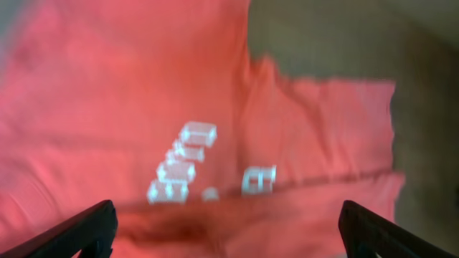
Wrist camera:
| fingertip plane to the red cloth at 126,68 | 17 centimeters |
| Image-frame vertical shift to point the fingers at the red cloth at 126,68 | up |
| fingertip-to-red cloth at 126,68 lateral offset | left by 11 centimeters |
